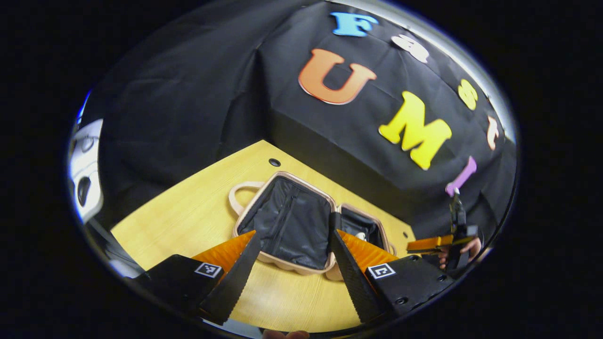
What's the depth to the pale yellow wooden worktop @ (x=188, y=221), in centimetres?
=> 21.3 cm.
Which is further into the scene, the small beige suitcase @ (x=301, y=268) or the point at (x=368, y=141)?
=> The point at (x=368, y=141).
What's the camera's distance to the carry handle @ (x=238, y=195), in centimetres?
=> 34.2 cm.
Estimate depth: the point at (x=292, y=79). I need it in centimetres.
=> 49.9 cm.
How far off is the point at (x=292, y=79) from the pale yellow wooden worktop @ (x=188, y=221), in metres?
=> 0.634 m.
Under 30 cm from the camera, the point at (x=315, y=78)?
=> No.
